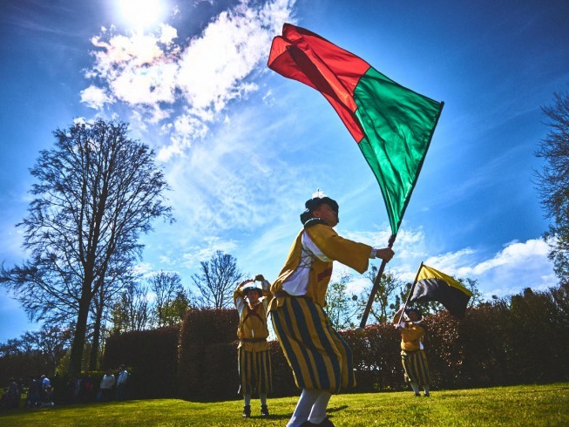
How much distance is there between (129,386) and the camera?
1967 centimetres

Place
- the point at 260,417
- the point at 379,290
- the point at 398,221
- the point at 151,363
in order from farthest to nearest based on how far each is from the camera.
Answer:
the point at 379,290, the point at 151,363, the point at 260,417, the point at 398,221

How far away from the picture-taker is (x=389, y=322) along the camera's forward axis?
14.5m

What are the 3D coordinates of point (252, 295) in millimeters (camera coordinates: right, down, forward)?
(-644, 1660, 7120)

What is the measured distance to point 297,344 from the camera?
313 centimetres

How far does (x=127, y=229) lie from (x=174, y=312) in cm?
2231

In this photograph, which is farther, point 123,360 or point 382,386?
point 123,360

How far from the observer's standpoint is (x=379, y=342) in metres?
13.9

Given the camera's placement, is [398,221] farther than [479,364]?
No

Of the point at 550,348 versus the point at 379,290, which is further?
the point at 379,290

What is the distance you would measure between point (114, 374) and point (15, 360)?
44015 millimetres

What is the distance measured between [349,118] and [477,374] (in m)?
11.0

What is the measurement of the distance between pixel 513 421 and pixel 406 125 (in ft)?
10.7

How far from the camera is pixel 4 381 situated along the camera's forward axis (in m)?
47.4

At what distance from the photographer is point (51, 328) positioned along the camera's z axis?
55.7 feet

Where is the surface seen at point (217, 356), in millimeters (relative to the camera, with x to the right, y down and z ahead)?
(-2805, 6019, 14881)

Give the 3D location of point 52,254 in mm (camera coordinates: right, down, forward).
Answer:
(-10899, 1944, 16784)

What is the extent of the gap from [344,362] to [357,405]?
374 cm

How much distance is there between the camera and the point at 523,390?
7277 mm

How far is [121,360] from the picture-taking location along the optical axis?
884 inches

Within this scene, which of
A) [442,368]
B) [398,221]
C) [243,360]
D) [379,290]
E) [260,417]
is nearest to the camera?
[398,221]

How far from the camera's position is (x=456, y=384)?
1179cm

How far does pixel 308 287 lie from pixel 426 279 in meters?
6.97
